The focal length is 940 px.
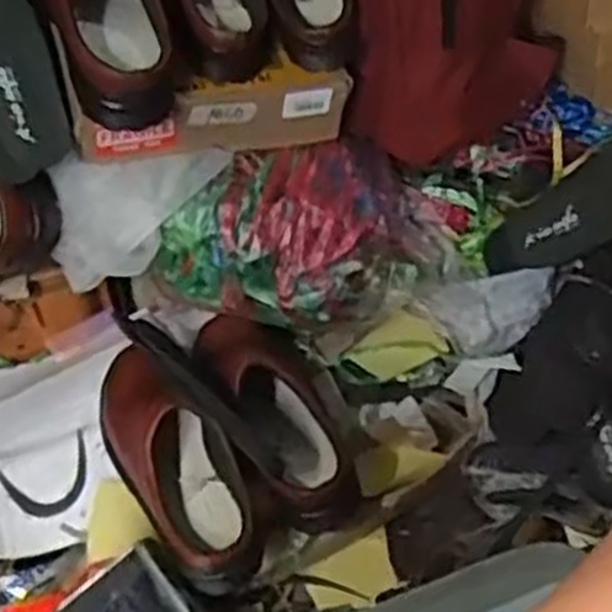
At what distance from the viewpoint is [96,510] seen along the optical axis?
37.38 inches

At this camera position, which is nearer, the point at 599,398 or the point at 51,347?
the point at 599,398

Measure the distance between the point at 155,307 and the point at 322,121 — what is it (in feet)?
0.961

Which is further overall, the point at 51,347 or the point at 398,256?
the point at 51,347

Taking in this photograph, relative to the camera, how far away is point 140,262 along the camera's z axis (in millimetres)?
897

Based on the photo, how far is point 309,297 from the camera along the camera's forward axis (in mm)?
933

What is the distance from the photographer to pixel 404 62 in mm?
934

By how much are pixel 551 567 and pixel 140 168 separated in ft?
1.901

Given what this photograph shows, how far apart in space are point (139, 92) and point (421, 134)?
0.351m

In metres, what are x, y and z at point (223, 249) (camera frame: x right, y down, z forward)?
(-0.079, -0.055, 0.910)

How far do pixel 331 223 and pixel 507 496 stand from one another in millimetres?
312

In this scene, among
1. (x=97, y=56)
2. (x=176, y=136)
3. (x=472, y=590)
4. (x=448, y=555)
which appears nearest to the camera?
(x=472, y=590)

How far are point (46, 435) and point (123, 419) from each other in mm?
118

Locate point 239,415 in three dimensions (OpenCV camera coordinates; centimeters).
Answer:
(-5.7, 9.5, 83.6)

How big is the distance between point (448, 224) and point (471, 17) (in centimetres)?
21.5

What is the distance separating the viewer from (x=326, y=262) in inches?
36.46

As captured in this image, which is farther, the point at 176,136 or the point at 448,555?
the point at 448,555

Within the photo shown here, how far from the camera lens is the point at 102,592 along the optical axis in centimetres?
82.2

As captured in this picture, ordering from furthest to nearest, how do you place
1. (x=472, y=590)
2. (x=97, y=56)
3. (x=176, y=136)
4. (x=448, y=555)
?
1. (x=448, y=555)
2. (x=176, y=136)
3. (x=97, y=56)
4. (x=472, y=590)

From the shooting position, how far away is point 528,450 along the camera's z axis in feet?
2.956

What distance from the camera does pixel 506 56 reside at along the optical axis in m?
0.947

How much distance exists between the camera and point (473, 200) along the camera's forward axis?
988 mm

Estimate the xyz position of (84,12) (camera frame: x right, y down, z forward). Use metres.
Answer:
(-0.190, -0.252, 0.810)
